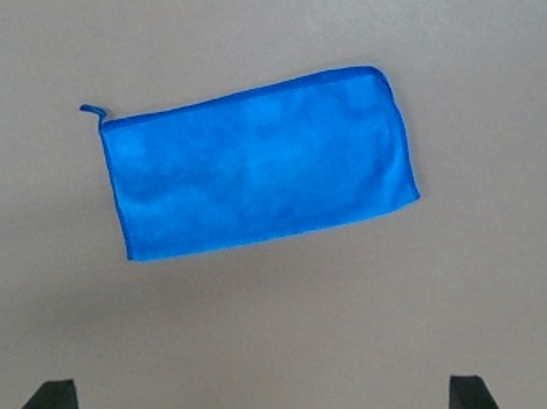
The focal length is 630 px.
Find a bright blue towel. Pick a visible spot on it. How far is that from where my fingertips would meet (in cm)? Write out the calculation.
Where the fingertips would meet: pixel (264, 388), depth ~ 16.4 cm
Bright blue towel: pixel (296, 156), depth ~ 62.8 cm
Forward = object depth - fingertip depth = 62.8 - 16.4 = 46.4 cm
Right of the fingertips ~ 0.1 cm
Down from the fingertips ~ -6.3 cm
Total distance = sqrt(forward**2 + right**2 + down**2) = sqrt(46.4**2 + 0.1**2 + (-6.3)**2) = 46.8 cm
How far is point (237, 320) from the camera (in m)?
0.654
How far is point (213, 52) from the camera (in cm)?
61.7
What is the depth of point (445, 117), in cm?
62.5
